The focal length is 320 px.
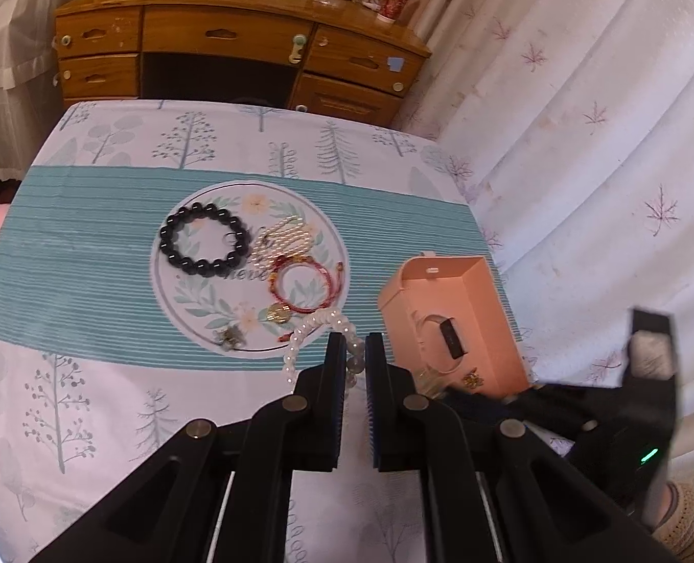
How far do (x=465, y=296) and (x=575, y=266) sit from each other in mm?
202

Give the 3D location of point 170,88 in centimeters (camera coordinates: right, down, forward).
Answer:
(-53.9, -56.4, 69.7)

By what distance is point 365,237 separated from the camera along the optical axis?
360 millimetres

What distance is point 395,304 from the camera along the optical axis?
0.958 feet

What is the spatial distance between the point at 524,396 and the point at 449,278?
20.6 cm

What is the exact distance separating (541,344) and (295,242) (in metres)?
0.454

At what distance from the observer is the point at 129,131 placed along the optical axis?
313 mm

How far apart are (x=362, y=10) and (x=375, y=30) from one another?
264 mm

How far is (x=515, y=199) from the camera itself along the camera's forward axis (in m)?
0.523

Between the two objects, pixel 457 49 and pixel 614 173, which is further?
pixel 457 49

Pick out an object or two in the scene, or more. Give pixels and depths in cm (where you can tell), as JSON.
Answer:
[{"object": "black bead bracelet", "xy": [170, 237]}, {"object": "white bead strand", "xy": [295, 349]}, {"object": "red string bracelet", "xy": [273, 287]}, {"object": "teal mat", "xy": [84, 241]}, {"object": "orange box", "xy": [493, 303], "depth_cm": 33.1}, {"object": "round floral plate", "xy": [195, 287], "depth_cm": 26.5}]

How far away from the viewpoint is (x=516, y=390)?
29.4cm

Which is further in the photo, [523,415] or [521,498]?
[523,415]

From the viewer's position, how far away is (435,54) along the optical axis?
0.715 m

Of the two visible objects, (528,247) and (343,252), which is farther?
(528,247)

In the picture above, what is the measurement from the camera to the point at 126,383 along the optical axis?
20.2cm

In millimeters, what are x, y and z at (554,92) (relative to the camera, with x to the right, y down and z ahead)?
(370, -328, 390)

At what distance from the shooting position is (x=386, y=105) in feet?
2.864
